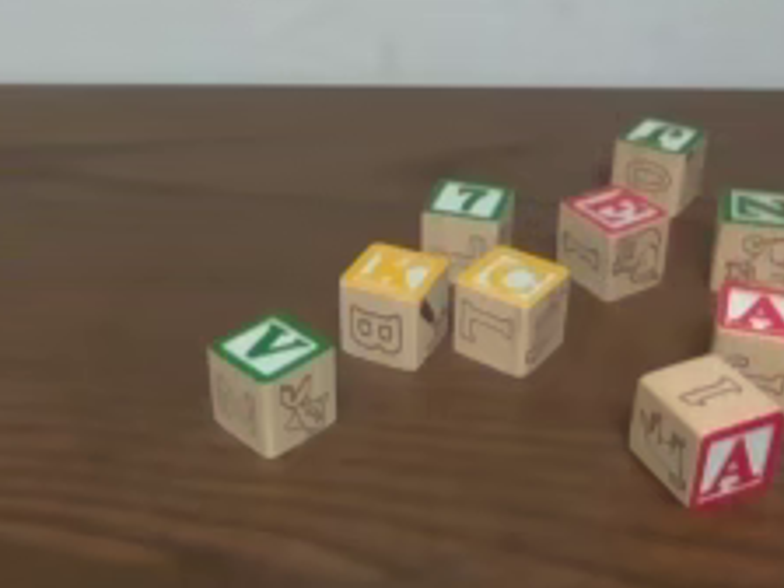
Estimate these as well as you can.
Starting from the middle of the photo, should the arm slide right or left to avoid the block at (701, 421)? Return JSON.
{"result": "left"}

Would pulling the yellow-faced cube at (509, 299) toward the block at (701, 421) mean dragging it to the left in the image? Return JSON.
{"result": "no"}

